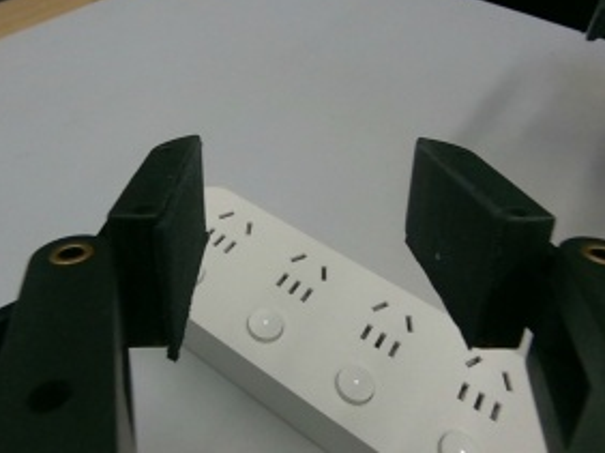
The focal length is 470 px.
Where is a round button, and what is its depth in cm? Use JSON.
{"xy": [355, 383], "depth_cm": 17.8}
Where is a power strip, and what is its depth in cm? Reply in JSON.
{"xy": [340, 351], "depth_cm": 18.8}
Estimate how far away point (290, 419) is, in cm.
19.1
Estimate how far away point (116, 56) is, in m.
0.38
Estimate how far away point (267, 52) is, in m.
0.40
